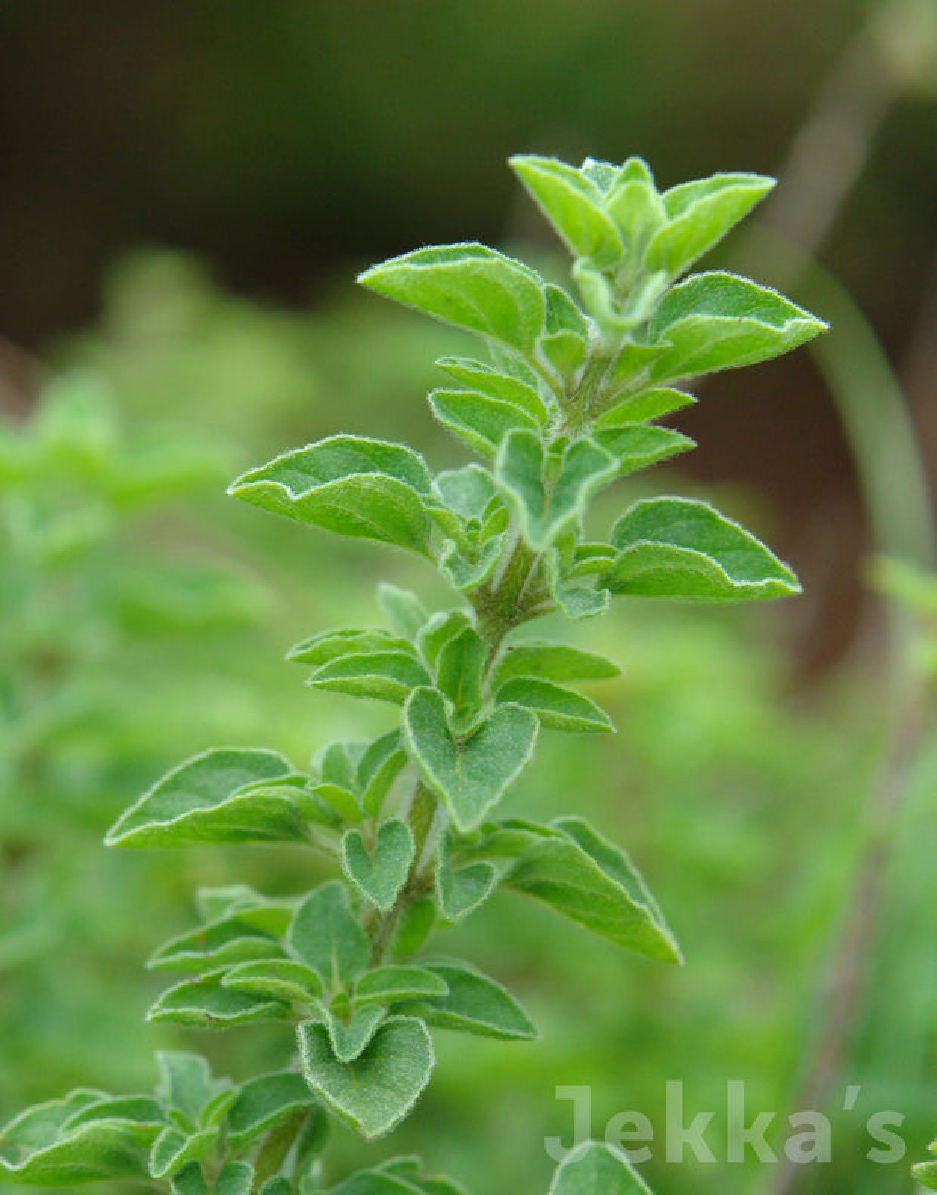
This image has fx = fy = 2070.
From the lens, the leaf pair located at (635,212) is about 0.171 m away.
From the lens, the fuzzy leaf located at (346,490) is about 0.172 m away.
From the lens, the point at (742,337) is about 0.168 m away.
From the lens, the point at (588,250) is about 0.171 m away.
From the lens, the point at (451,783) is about 0.163 m away.
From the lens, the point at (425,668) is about 0.178 m away.
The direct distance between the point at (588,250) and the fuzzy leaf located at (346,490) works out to 0.028 m.
